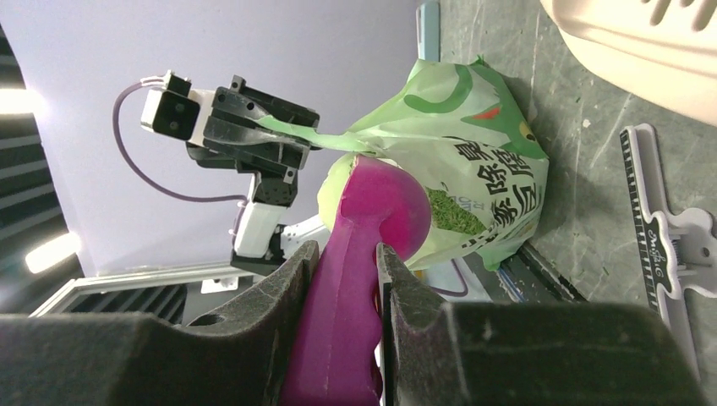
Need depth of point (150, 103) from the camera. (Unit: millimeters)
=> approx. 347 millimeters
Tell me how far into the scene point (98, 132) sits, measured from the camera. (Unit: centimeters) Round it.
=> approx. 83 centimeters
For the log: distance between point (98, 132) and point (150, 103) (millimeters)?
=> approx. 638 millimeters
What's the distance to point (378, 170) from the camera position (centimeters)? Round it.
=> approx. 19 centimeters
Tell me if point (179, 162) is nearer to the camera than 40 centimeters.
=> nope
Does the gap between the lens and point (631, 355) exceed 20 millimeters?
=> yep
